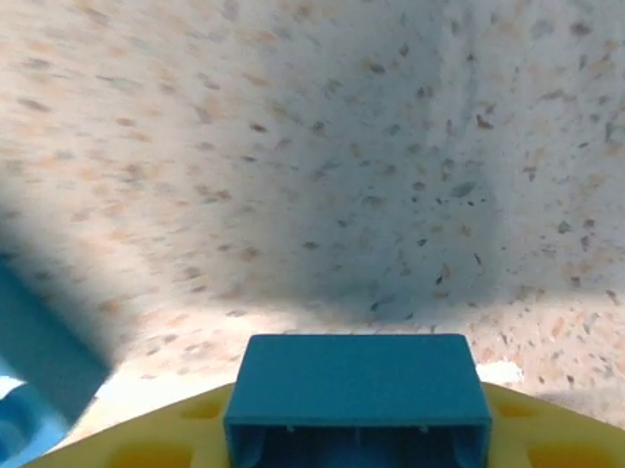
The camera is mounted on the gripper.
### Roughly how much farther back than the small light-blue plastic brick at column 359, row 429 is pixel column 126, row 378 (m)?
0.046 m

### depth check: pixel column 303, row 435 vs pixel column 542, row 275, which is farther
pixel column 542, row 275

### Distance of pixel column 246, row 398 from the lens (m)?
0.074 m

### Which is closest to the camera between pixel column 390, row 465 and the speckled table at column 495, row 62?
pixel column 390, row 465

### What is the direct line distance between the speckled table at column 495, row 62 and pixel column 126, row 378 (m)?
0.096 m

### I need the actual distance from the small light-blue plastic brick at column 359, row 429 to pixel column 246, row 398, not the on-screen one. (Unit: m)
0.015 m

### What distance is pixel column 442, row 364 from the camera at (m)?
0.078 m

